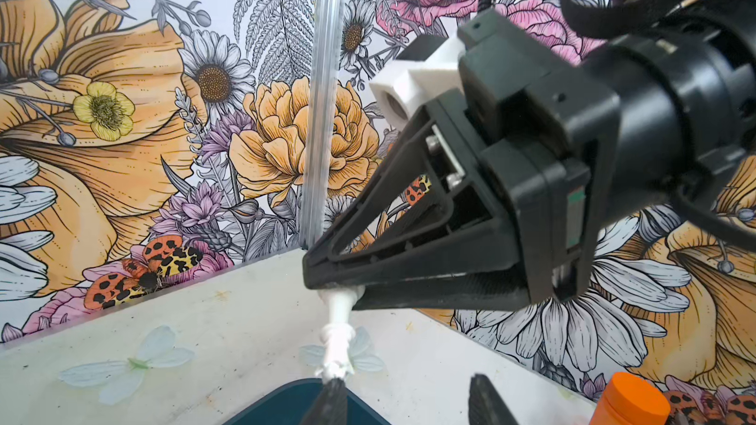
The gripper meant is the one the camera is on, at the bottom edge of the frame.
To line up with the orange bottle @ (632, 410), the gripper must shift right.
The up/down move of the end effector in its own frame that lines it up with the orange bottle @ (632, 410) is 0.201 m down.
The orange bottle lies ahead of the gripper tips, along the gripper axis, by 0.127 m.
